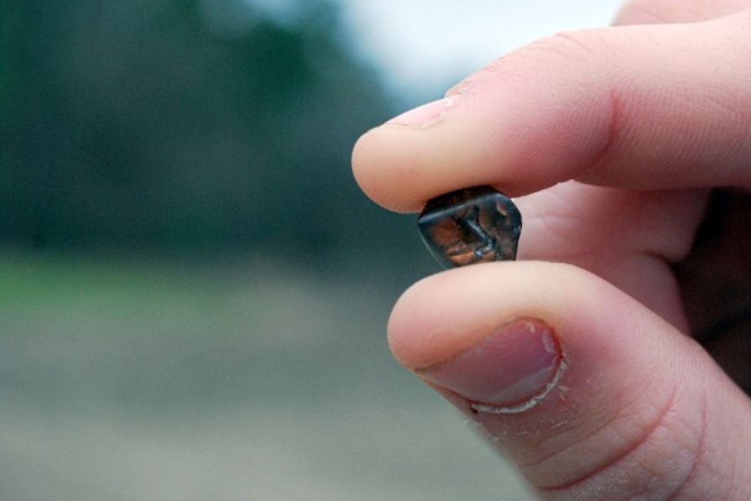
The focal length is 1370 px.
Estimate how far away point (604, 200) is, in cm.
17.4
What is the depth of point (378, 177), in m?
0.134
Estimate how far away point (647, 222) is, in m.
0.173
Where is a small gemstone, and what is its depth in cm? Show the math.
Position in the image: (471, 226)
Edges: (418, 227), (519, 225)
Size in the image = sqrt((519 - 418)^2 + (227 - 225)^2) = 101 px
Physical size ≈ 1.0 cm
Distance = focal length * physical size / size in the image = 1370 * 1.0 / 101 = 13.6 cm
